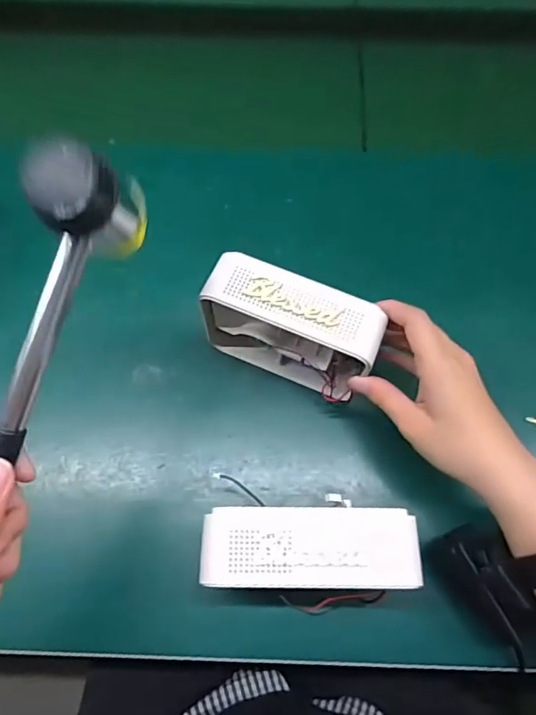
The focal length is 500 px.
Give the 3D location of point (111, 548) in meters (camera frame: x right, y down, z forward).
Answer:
(-0.121, 0.148, 0.390)

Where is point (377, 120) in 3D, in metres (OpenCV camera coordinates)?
(0.135, -0.292, 0.618)

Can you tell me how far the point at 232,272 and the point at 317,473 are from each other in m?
0.17

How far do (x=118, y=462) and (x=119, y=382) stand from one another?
0.07 m

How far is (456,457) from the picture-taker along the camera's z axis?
311 mm

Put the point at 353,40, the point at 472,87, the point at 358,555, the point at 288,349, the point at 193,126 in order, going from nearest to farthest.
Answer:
the point at 358,555
the point at 288,349
the point at 472,87
the point at 353,40
the point at 193,126

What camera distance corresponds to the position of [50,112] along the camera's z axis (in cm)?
64.9

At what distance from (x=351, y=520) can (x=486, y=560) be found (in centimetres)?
9.8

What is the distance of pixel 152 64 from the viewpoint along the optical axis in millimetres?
679

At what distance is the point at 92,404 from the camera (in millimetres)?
408

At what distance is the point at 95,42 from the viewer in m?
0.66

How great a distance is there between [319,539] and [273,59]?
63.5 cm

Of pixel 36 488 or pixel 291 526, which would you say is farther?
pixel 36 488

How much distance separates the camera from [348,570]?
0.27 m

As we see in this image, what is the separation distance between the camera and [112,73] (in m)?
0.67

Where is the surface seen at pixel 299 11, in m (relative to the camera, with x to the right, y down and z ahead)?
(0.040, -0.444, 0.647)

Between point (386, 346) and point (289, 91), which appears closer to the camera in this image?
point (386, 346)

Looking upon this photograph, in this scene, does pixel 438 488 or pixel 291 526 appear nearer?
pixel 291 526

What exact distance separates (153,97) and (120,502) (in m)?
0.55

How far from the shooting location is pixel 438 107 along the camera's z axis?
22.95 inches

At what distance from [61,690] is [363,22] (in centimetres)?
86.5

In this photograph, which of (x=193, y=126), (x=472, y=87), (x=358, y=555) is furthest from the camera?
(x=193, y=126)

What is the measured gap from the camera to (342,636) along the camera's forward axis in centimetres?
37.1
